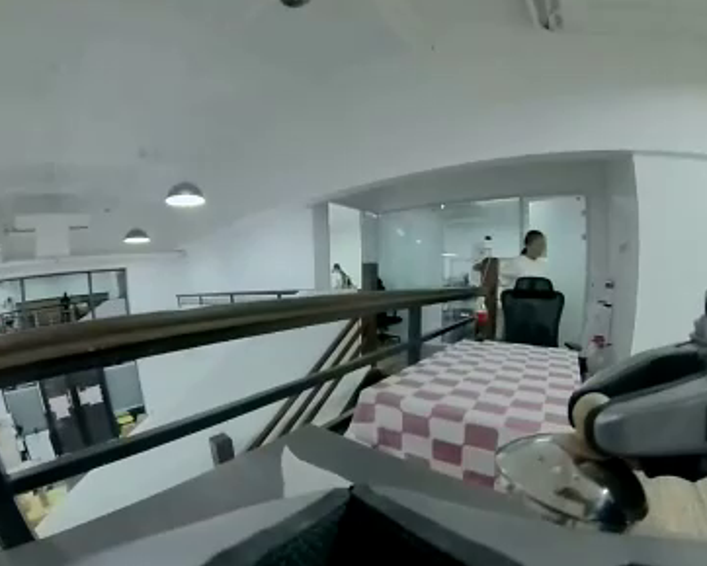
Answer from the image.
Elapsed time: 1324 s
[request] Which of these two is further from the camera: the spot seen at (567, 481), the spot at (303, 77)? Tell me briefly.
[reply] The spot at (303, 77) is farther.
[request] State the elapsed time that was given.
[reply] The elapsed time given is 1324 s.
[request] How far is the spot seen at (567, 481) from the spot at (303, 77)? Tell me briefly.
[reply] I get 4.0 m.
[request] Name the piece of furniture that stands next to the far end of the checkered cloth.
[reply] A black office chair
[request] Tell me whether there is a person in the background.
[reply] Yes, a person is standing in the background.
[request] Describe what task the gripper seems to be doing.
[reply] The gripper seems to be holding or moving a shiny, rounded metal object.
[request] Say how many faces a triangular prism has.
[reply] A triangular prism has five faces.
